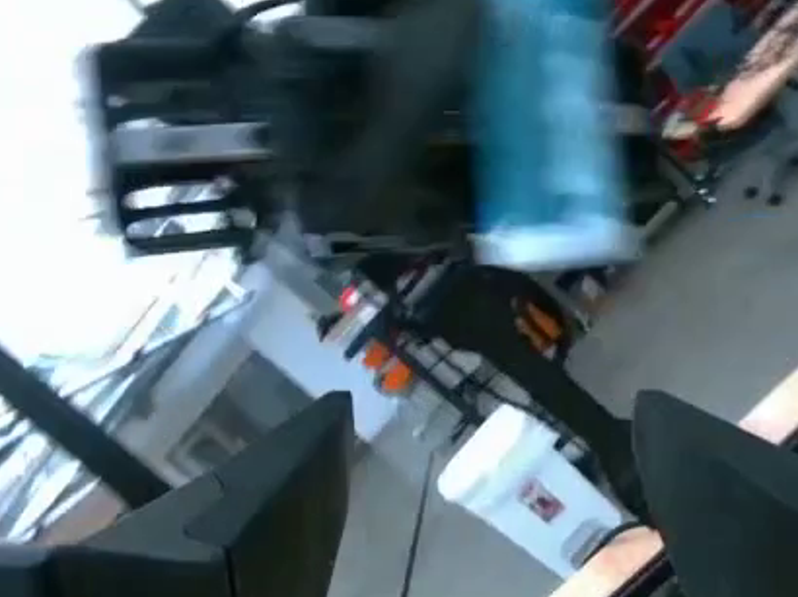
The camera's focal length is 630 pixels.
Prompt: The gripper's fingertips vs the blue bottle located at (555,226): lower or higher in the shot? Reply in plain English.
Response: In the shot, the gripper's fingertips appear lower than the blue bottle located at (555,226).

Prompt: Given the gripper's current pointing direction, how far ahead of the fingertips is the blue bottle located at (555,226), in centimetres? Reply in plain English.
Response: Moving straight along its axis, the tool tip reaches the level of the blue bottle located at (555,226) after 2.4cm.

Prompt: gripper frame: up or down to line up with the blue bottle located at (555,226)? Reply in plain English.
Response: For pointing at the blue bottle located at (555,226), the required vertical shift in the tool frame is up.

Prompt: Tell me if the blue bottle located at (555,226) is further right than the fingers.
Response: Yes.

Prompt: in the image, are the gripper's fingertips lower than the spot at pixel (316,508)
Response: No.

